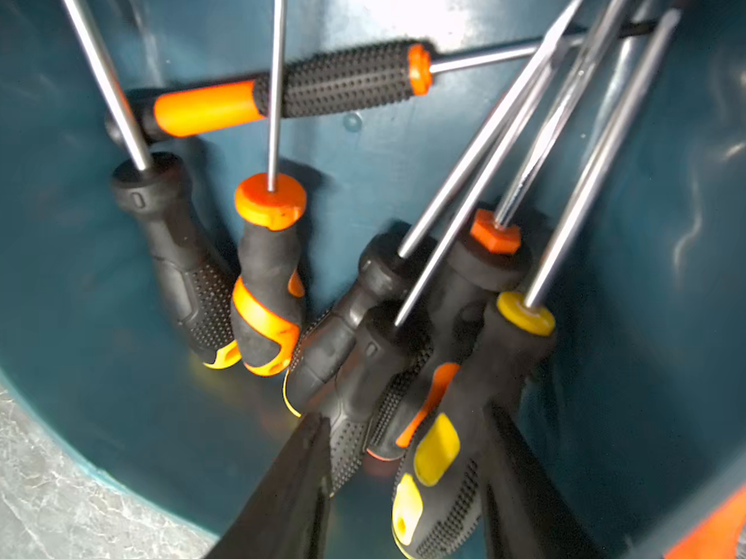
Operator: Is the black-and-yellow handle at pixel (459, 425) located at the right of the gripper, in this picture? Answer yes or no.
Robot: Yes
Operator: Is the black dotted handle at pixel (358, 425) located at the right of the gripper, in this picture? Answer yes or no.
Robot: No
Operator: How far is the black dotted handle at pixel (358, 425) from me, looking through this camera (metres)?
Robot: About 0.120 meters
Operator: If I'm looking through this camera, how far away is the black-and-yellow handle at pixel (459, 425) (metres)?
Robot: About 0.104 meters
